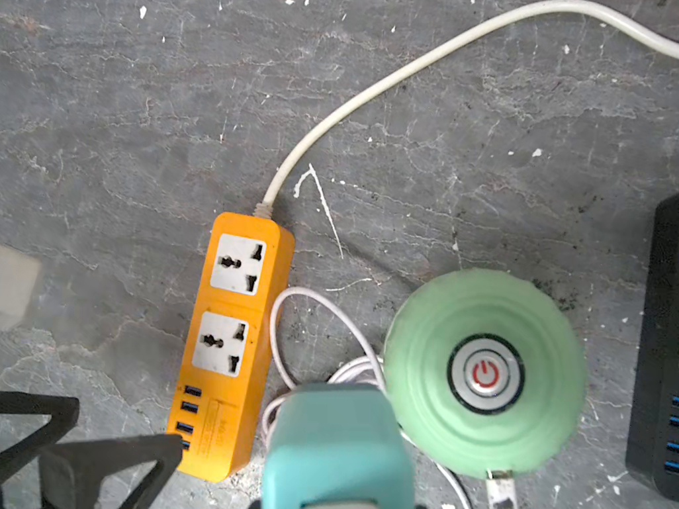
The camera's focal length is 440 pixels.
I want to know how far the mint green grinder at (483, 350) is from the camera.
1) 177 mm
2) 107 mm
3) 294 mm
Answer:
1
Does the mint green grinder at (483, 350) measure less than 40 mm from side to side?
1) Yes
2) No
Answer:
2
